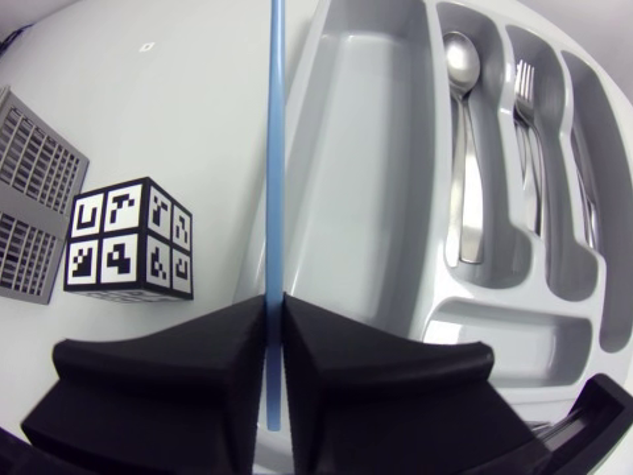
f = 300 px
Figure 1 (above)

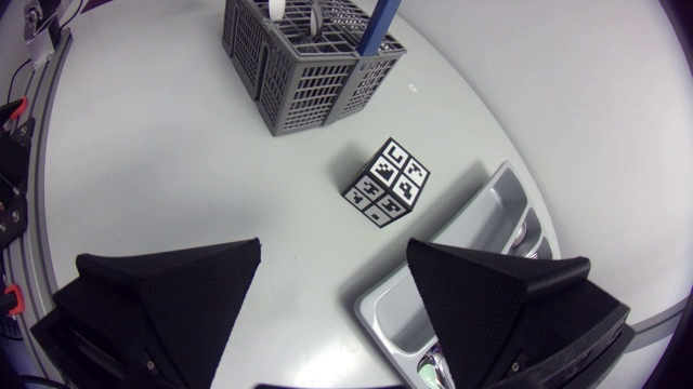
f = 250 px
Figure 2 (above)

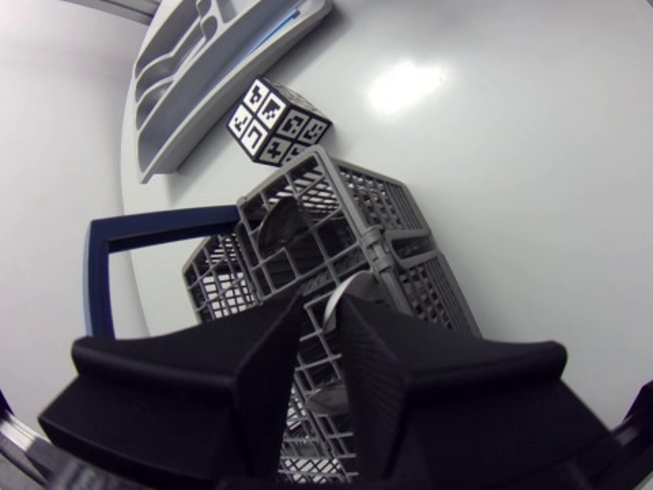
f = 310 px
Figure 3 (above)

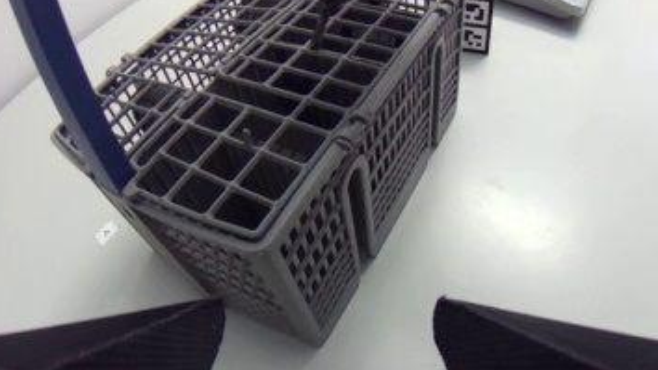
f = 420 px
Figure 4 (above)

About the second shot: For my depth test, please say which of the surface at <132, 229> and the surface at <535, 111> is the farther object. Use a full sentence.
As for the surface at <132, 229> and the surface at <535, 111>, the farther away is the surface at <535, 111>.

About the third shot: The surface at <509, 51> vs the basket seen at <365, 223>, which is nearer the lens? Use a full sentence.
Looking at the surface at <509, 51> and the basket seen at <365, 223>, the camera sits closer to the basket seen at <365, 223>.

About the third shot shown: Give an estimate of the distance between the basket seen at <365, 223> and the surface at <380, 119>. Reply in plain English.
Straight-line distance, the basket seen at <365, 223> to the surface at <380, 119>: 6.2 in.

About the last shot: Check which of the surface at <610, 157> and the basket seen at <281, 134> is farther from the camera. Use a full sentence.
When the surface at <610, 157> and the basket seen at <281, 134> are compared by camera distance, the farther is the surface at <610, 157>.

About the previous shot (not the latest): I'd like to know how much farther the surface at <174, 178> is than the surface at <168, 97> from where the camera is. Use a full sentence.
From the camera, the surface at <174, 178> is more distant than the surface at <168, 97> by 3.1 in.

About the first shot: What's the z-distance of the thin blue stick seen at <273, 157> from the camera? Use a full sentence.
The camera is separated from the thin blue stick seen at <273, 157> by 3.5 in.

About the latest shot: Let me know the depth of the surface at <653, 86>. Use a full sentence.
From the look of it, the surface at <653, 86> is 12.2 in from the camera.

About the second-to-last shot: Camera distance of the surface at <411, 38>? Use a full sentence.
The camera depth at the surface at <411, 38> is 8.7 in.

